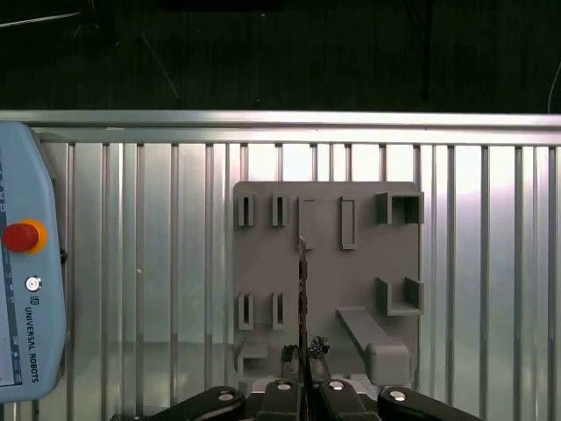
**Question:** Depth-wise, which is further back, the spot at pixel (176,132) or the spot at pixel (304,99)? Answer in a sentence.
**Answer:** Checking the spot at pixel (176,132) against the spot at pixel (304,99), the farther from the camera turns out to be the spot at pixel (304,99).

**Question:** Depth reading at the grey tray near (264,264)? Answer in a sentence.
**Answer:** The grey tray near (264,264) is at a depth of 38.9 cm.

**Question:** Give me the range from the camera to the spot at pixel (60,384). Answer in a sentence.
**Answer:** The range from the camera to the spot at pixel (60,384) is 39.5 cm.

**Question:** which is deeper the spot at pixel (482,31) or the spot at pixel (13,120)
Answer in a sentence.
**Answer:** Between the spot at pixel (482,31) and the spot at pixel (13,120), the more distant from the lens is the spot at pixel (482,31).

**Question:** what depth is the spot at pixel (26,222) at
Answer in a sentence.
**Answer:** From where the picture was taken, the spot at pixel (26,222) is about 35.5 cm away.

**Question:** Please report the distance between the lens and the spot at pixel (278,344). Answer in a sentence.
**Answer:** From the lens, the spot at pixel (278,344) is about 38.4 cm away.

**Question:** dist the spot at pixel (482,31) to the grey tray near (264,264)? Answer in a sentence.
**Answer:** distance from the spot at pixel (482,31) to the grey tray near (264,264) is roughly 130.7 cm

